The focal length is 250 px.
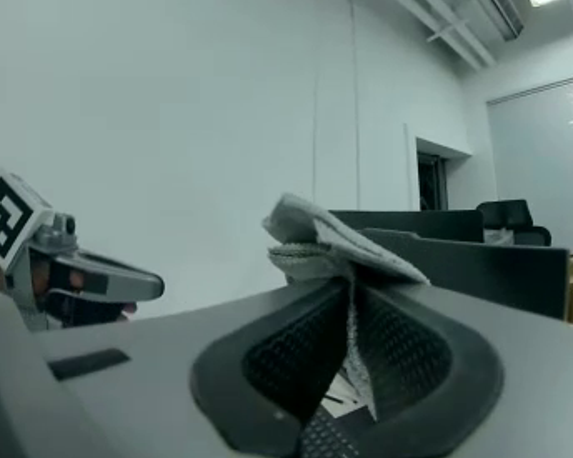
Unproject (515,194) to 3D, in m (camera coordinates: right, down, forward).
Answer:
(2.312, -0.215, 1.927)

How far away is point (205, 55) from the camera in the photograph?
3.369 feet

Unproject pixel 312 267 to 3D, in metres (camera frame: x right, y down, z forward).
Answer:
(0.011, 0.017, 0.116)

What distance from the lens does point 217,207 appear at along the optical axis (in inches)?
44.69

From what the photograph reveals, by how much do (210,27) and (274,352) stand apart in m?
1.425

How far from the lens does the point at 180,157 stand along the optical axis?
1.050 metres

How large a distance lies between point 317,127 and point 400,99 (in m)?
0.891

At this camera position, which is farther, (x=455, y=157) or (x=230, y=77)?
(x=455, y=157)

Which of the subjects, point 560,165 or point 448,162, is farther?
point 448,162

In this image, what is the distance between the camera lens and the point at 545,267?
17.3 centimetres

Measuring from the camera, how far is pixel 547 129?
4.906 ft

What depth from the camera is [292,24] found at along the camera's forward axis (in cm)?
119.0

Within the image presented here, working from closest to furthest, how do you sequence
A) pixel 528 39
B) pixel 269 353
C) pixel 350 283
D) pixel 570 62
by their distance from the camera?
pixel 269 353 < pixel 350 283 < pixel 570 62 < pixel 528 39

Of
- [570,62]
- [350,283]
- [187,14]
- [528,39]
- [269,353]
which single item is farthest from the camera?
[528,39]

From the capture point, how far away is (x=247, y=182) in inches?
46.58

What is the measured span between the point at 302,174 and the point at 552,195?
243.4 centimetres

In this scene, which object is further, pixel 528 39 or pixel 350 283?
pixel 528 39

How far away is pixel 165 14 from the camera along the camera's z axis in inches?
35.99

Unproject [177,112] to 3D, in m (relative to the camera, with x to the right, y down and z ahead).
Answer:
(-0.496, -0.472, 1.020)

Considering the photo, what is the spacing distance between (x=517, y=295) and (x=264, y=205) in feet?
3.597

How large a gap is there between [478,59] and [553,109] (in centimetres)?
103.7

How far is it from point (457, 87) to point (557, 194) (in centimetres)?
163.8

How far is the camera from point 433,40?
192.3 centimetres
